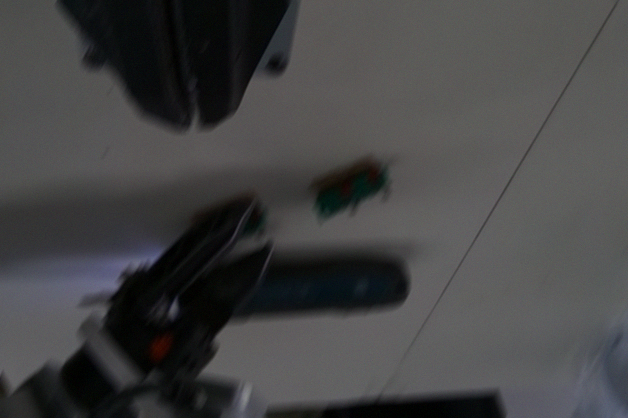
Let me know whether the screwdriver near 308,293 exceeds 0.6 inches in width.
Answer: yes
